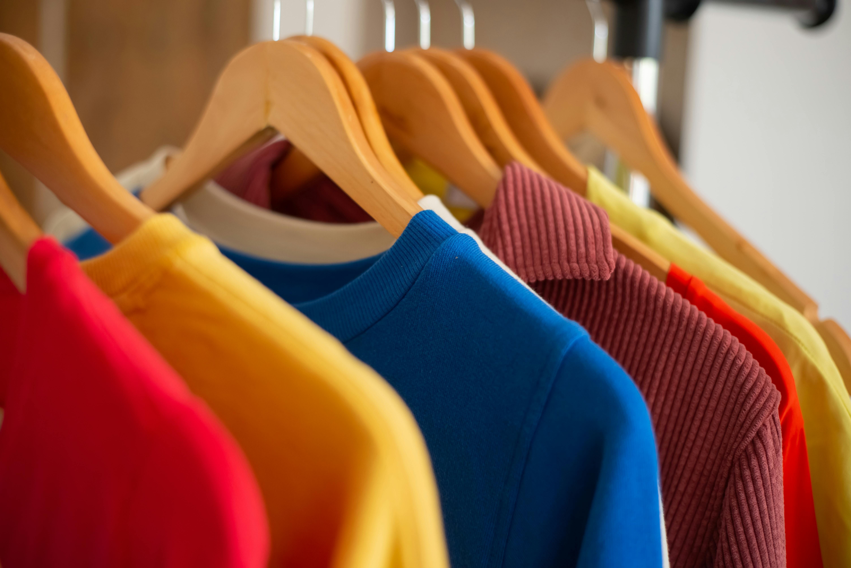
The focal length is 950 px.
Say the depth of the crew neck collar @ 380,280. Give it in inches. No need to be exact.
Depth: 25 in.

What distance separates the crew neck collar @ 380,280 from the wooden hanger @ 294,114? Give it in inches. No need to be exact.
Roughly 6 in.

